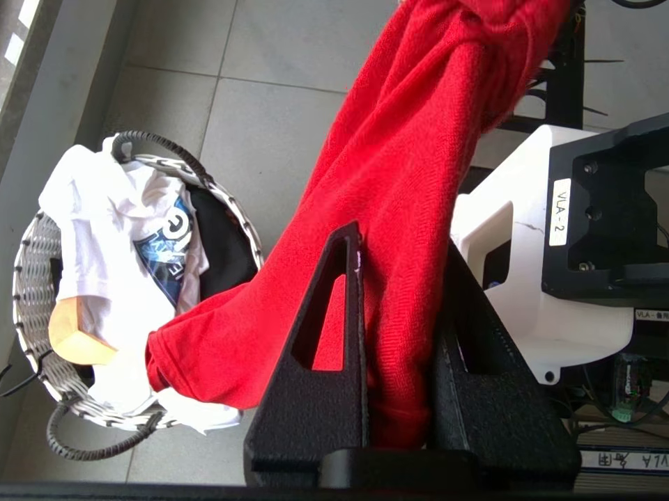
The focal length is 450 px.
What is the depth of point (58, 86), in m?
0.885
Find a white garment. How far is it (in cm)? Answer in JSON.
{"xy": [116, 207], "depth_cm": 63.9}
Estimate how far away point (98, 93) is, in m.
1.010
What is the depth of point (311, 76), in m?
1.075
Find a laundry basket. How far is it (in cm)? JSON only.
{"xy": [42, 245], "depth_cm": 66.1}
